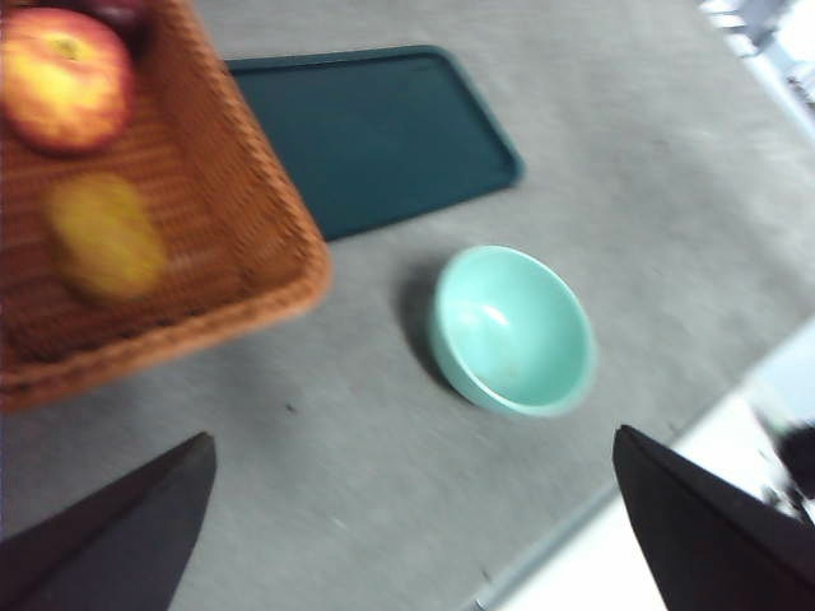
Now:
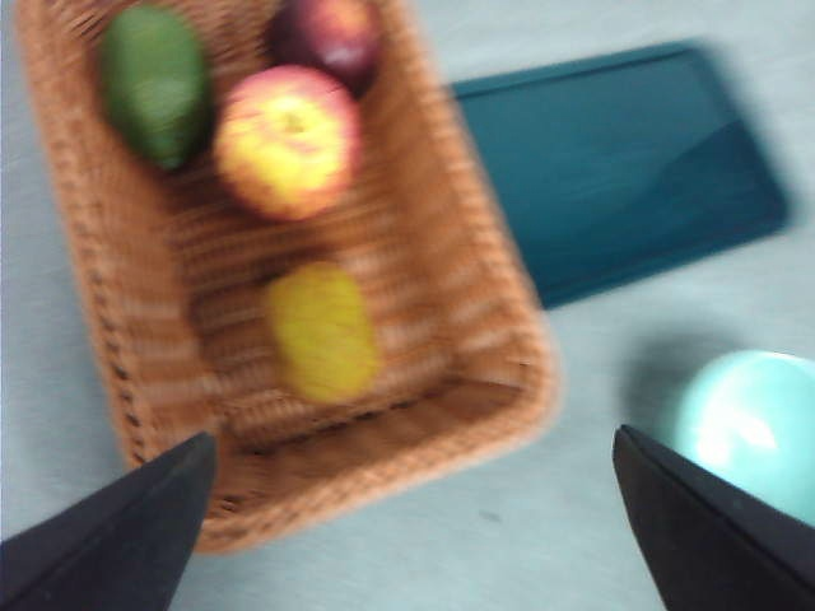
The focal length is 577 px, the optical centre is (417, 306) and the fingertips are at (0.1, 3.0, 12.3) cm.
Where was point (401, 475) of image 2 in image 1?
[187, 338]
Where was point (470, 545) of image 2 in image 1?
[274, 433]
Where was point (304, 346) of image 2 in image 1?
[85, 237]
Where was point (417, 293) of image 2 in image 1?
[204, 223]
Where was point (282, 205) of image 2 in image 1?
[58, 126]
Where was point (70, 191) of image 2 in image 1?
out of view
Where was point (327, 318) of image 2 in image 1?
[108, 212]
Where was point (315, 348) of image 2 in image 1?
[96, 238]
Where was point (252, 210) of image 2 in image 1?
[29, 136]
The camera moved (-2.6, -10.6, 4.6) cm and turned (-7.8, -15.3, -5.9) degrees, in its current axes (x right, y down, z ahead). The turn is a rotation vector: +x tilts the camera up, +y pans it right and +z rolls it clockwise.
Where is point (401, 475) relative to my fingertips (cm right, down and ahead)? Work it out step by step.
Match in image 1: (187, 338)
Lens distortion: small
Corrected for the turn = (187, 338) rotated by (7.8, 15.3, 5.9) degrees = (353, 245)
Disparity in y = 245 - 475 = -230 px
Pixels from centre = 245 - 306 = -61 px
Depth = (focal length * move down - pixels from centre * move ahead) / disparity = (577 * (-10.6) - (-61) * 4.6) / (-230) = (-6116.2 - (-280.6)) / (-230) = -5835.6 / (-230) = 25.4 cm
Right of the camera = (x - centre x) * depth / focal length = (401 - 417) * 25.4 / 577 = -0.7 cm
Down from the camera = (y - centre y) * depth / focal length = (475 - 306) * 25.4 / 577 = 7.4 cm
Offset = (right, down, depth) - fingertips = (-0.7, 7.4, 25.4) - (0.1, 3.0, 12.3) = (-0.8, 4.4, 13.1) cm
Between the fingers? no
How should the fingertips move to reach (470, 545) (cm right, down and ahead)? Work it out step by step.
Match in image 1: (274, 433)
Lens distortion: small
Corrected for the turn = (274, 433) rotated by (7.8, 15.3, 5.9) degrees = (424, 343)
Disparity in y = 343 - 545 = -202 px
Pixels from centre = 343 - 306 = 37 px
Depth = (focal length * move down - pixels from centre * move ahead) / disparity = (577 * (-10.6) - 37 * 4.6) / (-202) = (-6116.2 - 170.2) / (-202) = -6286.4 / (-202) = 31.1 cm
Right of the camera = (x - centre x) * depth / focal length = (470 - 417) * 31.1 / 577 = 2.9 cm
Down from the camera = (y - centre y) * depth / focal length = (545 - 306) * 31.1 / 577 = 12.9 cm
Offset = (right, down, depth) - fingertips = (2.9, 12.9, 31.1) - (0.1, 3.0, 12.3) = (2.8, 9.9, 18.8) cm
Between the fingers? no
